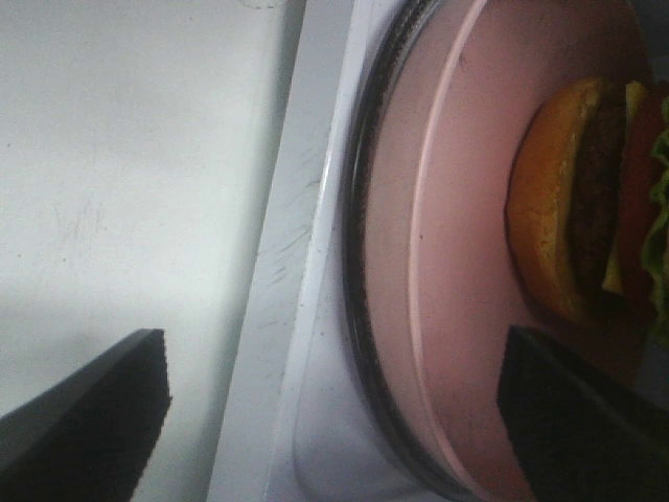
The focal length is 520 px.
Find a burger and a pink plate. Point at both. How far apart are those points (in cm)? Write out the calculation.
Burger: pixel (589, 199), depth: about 19.3 cm
Pink plate: pixel (482, 65), depth: about 19.4 cm
Difference across the image: about 6.3 cm
Depth difference = 19.4 - 19.3 = 0.1 cm
Straight-line distance = sqrt(difference across the image^2 + depth difference^2) = sqrt(6.3^2 + 0.1^2) = 6.3 cm
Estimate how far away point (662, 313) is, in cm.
18.0
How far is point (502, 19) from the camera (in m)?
0.195
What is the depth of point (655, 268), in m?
0.174
